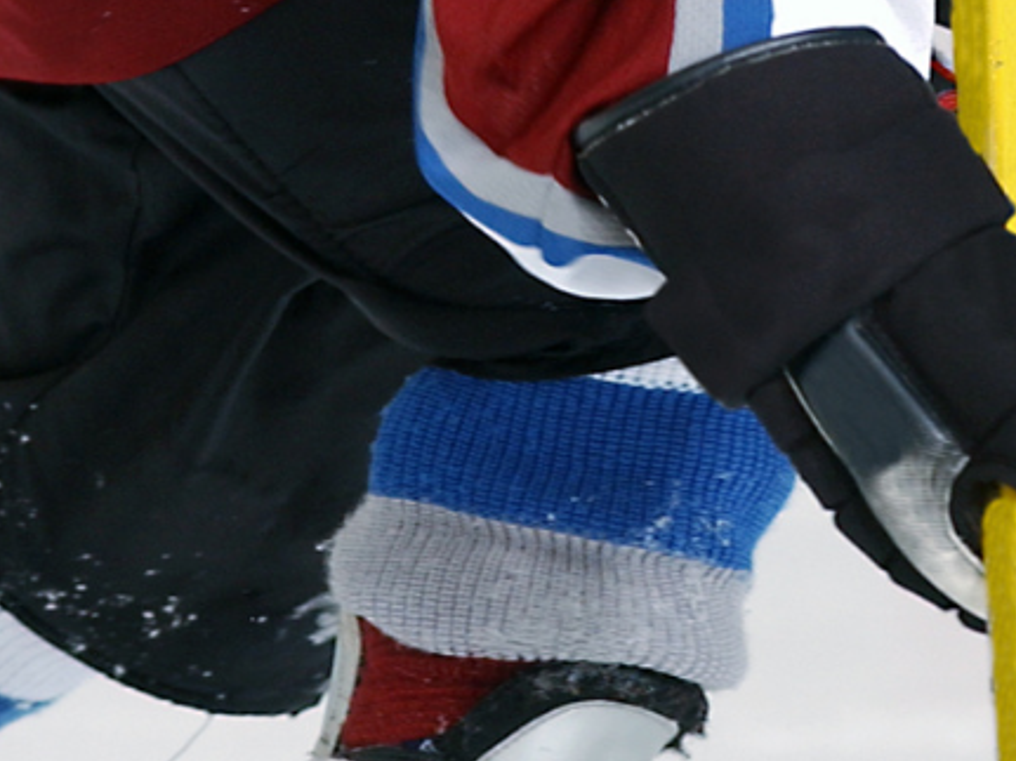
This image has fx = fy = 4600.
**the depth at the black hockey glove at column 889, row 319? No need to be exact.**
6 feet.

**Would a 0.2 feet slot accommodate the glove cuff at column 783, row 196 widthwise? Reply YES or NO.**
NO.

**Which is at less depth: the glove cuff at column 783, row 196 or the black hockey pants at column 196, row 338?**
The glove cuff.

